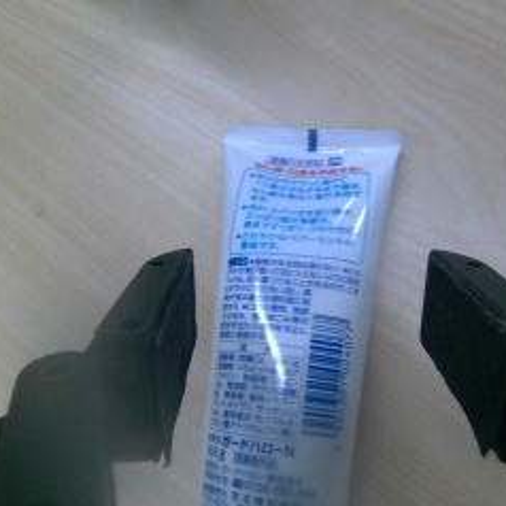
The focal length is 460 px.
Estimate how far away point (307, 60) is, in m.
0.171
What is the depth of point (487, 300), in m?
0.078
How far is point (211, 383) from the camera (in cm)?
13.4
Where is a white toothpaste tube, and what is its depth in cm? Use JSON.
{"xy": [309, 175], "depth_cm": 15.3}
